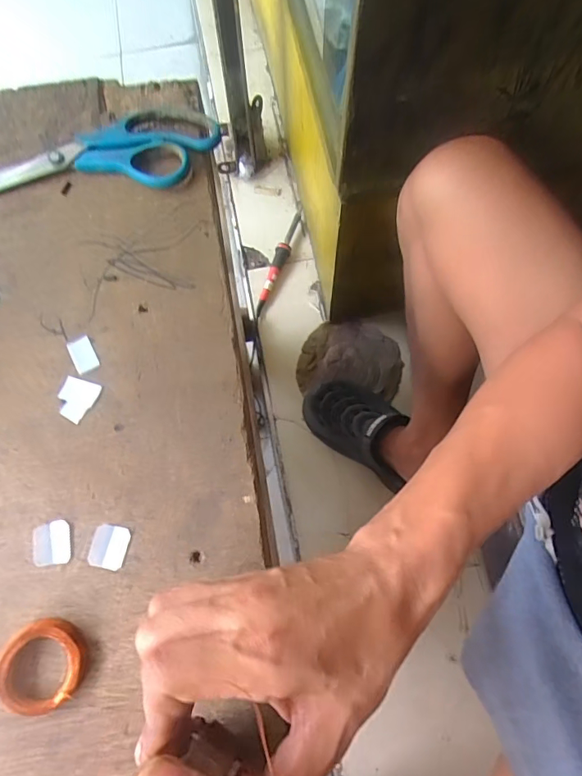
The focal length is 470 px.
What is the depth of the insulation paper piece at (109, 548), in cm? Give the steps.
Edges: (116, 525), (104, 569)
Real size parallel to the image plane ≈ 2.7 cm
Size in the image = sqrt((116 - 104)^2 + (569 - 525)^2) = 46 px
Depth = focal length * real size / size in the image = 470 * 2.7 / 46 = 27.6 cm
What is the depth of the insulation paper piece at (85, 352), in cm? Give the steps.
Edges: (76, 339), (90, 372)
Real size parallel to the image plane ≈ 2.5 cm
Size in the image = sqrt((90 - 76)^2 + (372 - 339)^2) = 36 px
Depth = focal length * real size / size in the image = 470 * 2.5 / 36 = 32.6 cm
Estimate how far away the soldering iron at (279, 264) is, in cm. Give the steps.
Edges: (296, 210), (262, 312)
Real size parallel to the image plane ≈ 20.7 cm
Size in the image = sqrt((296 - 262)^2 + (312 - 210)^2) = 108 px
Depth = focal length * real size / size in the image = 470 * 20.7 / 108 = 90.1 cm
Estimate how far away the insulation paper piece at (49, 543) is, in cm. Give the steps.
Edges: (55, 519), (55, 566)
Real size parallel to the image plane ≈ 2.8 cm
Size in the image = 566 - 519 = 47 px
Depth = focal length * real size / size in the image = 470 * 2.8 / 47 = 28.0 cm
